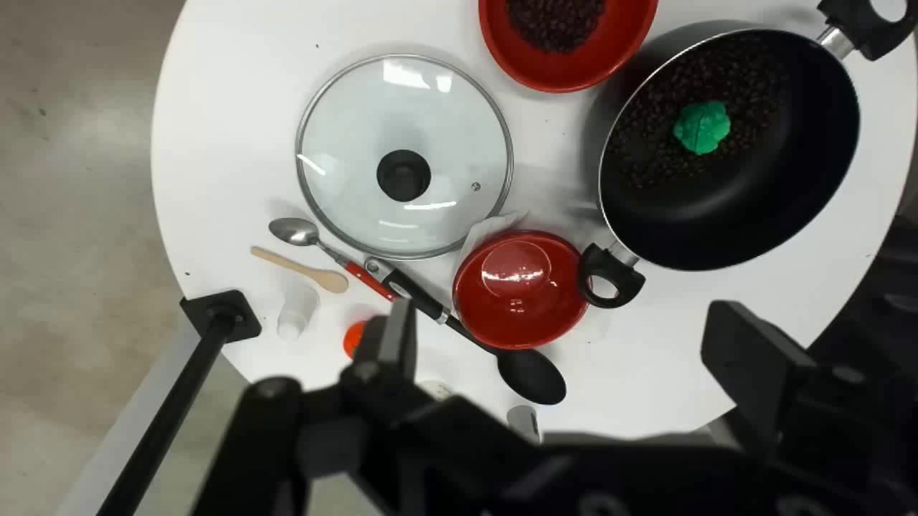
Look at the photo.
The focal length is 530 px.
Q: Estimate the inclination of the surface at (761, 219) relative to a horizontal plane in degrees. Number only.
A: 69
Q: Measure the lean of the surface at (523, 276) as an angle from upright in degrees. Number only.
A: 88
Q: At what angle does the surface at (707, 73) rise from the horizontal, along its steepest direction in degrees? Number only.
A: 3
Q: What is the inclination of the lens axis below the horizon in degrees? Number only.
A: 59
